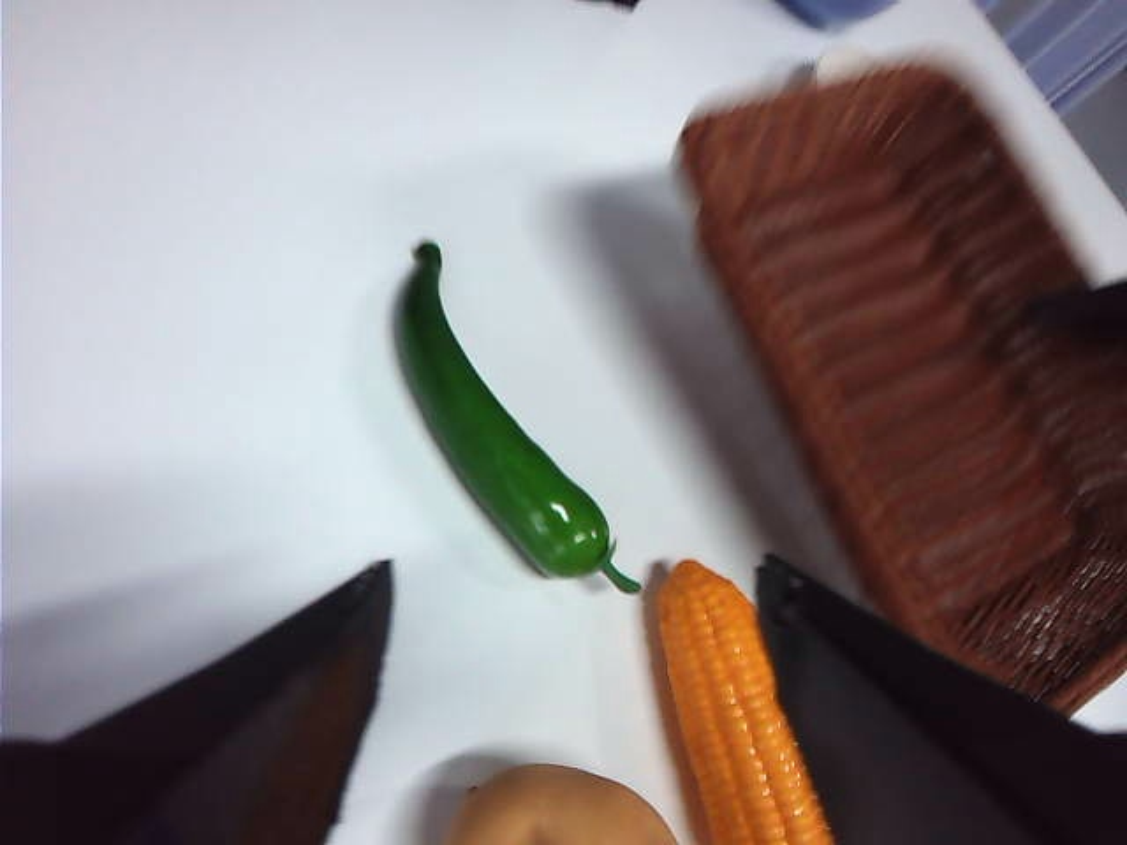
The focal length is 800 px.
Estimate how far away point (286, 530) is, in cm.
28.2
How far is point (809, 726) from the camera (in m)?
0.111
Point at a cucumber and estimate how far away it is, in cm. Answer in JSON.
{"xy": [495, 442], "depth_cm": 30.7}
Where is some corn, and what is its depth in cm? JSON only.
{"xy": [740, 722], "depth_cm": 27.9}
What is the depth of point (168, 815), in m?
0.071
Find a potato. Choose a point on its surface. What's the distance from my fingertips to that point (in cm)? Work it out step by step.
Where the fingertips would meet: pixel (576, 585), depth ≈ 13.3 cm
Potato: pixel (555, 812), depth ≈ 21.9 cm
Ahead = object depth − fingertip depth = 21.9 − 13.3 = 8.6 cm
Right of the fingertips ≈ -0.6 cm
Down from the fingertips ≈ 7.9 cm
Straight-line distance = √(ahead² + right² + down²) = √(8.6² + (-0.6)² + 7.9²) = 11.7 cm
